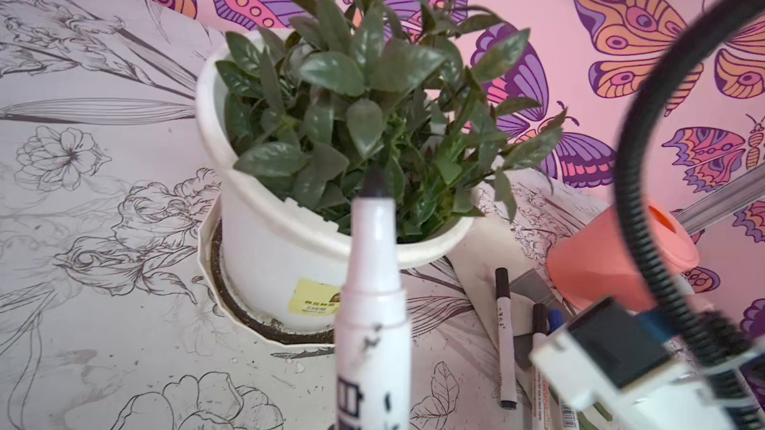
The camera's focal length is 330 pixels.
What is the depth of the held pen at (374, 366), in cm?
5.4
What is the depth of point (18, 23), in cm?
30.4
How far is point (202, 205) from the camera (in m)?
0.287
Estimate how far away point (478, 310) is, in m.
0.349
